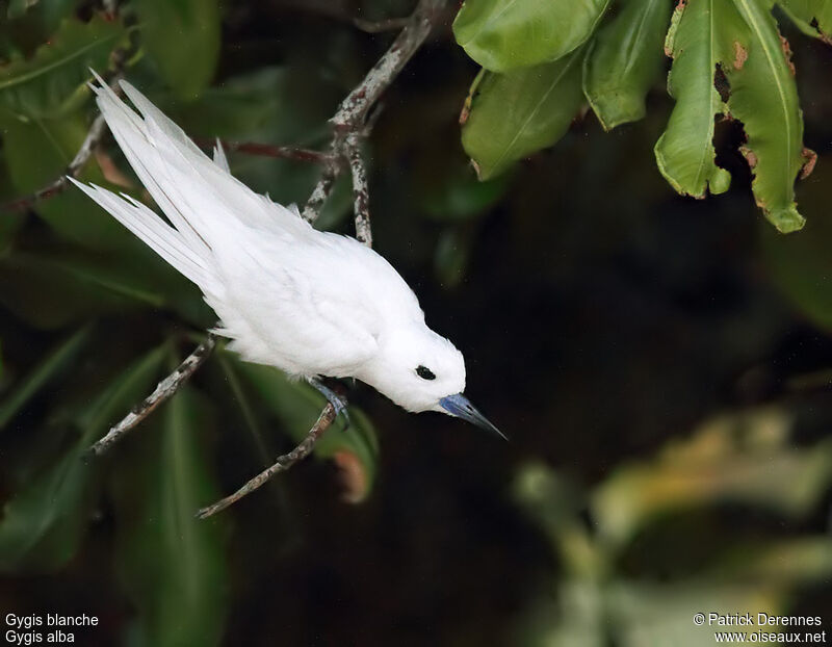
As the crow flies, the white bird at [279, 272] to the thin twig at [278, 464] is 94 mm.
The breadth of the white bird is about 72 mm.
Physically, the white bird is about 261 mm in length.
